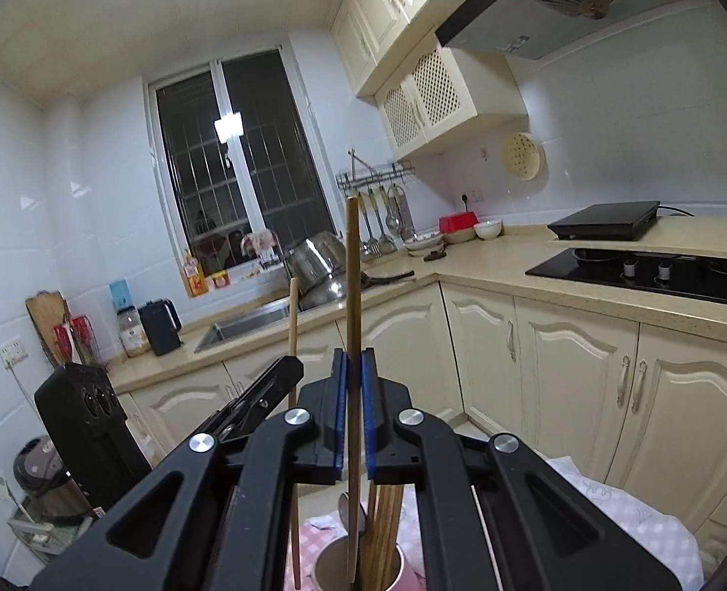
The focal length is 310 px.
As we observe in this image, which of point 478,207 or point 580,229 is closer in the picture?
point 580,229

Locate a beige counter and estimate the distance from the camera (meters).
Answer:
(492,271), 0.944 meters

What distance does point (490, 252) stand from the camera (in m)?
1.207

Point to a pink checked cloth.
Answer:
(615, 510)

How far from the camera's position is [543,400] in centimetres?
77.9

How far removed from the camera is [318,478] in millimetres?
68

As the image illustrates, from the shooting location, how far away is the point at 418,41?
0.955 meters

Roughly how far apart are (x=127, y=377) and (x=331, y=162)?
1.430 m

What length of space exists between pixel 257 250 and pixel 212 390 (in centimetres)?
63.6

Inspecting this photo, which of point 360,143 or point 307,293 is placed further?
point 360,143

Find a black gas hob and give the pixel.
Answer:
(651, 269)

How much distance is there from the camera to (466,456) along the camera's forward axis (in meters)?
0.071

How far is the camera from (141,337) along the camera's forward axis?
1203 millimetres

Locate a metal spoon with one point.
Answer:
(344,510)

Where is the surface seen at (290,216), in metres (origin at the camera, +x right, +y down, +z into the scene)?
(-0.398, -0.428, 1.605)

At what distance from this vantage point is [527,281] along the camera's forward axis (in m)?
0.746

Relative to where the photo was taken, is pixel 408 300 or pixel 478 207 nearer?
pixel 408 300

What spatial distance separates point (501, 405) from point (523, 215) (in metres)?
0.874

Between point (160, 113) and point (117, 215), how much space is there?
2.168ft

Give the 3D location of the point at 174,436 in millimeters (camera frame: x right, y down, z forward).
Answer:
(-725, 558, 935)

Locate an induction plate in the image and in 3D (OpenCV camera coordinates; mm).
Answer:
(606, 219), at (614, -180, 577)

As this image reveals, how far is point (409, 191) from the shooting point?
1683 millimetres

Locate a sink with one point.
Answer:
(248, 322)
